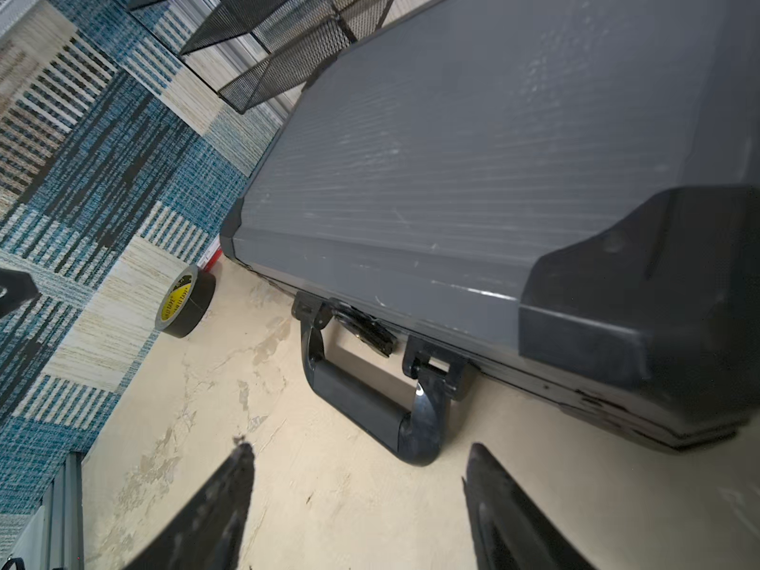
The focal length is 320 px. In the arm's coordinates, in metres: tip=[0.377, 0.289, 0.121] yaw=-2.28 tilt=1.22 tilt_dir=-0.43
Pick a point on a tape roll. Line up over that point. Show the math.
Tape roll: pixel (186, 300)
Spot straight below the gripper: (373, 468)
Error right in the picture ≈ -0.368 m
Error up in the picture ≈ 0.246 m
Picture right, in the arm's axes = (cos(yaw), sin(yaw)) = (cos(-2.28), sin(-2.28)) = (-0.651, -0.759)
Picture up, in the arm's axes = (-sin(yaw), cos(yaw)) = (0.759, -0.651)
Move = error right × picture right + error up × picture up = -0.368 × (-0.651, -0.759) + 0.246 × (0.759, -0.651) = (0.426, 0.119) m
Target = tip + move = (0.377, 0.289) + (0.426, 0.119) = (0.803, 0.408) m
Distance to move = √(0.426² + 0.119²) = 0.442 m
Lined up before the move (within 0.02 m)? 0.442 ≥ 0.02, so no
